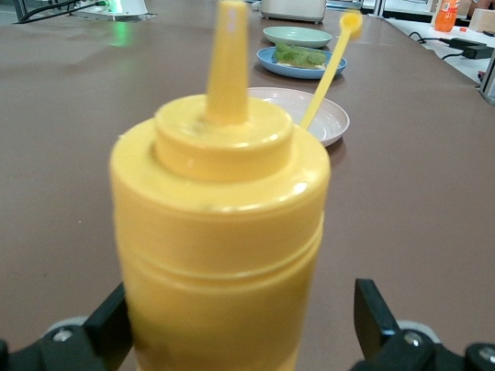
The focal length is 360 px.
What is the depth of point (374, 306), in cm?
12.3
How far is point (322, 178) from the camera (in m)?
0.102
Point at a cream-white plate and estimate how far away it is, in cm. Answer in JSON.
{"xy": [331, 123], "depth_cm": 51.3}
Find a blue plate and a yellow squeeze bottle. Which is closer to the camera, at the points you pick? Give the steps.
Blue plate: at (265, 54), depth ≈ 79.9 cm
Yellow squeeze bottle: at (220, 182), depth ≈ 9.1 cm
Comparison: 9.1 < 79.9
Closer: yellow squeeze bottle
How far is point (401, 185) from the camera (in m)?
0.398
